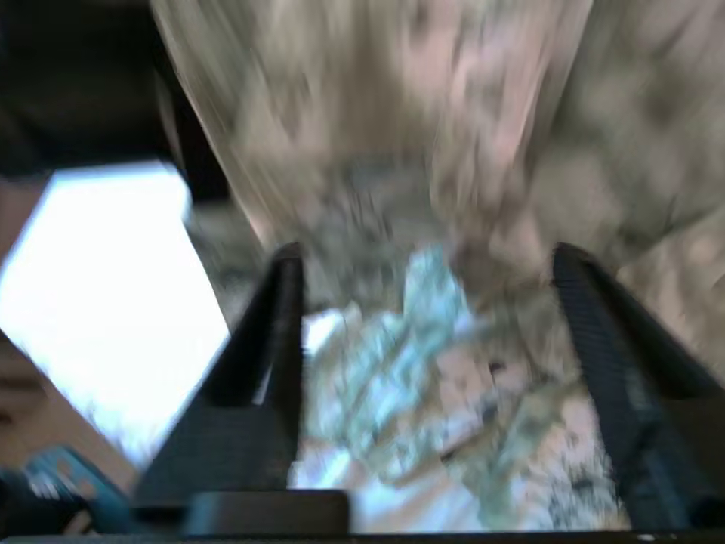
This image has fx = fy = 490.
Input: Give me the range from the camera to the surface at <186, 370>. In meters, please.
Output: 0.638 meters
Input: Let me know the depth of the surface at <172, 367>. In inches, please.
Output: 25.6 inches
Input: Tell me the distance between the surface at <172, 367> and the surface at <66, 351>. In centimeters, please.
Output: 19.8 centimeters
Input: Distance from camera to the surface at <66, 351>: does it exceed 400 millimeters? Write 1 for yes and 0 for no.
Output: 1
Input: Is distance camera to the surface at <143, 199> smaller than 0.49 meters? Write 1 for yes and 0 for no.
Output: 0
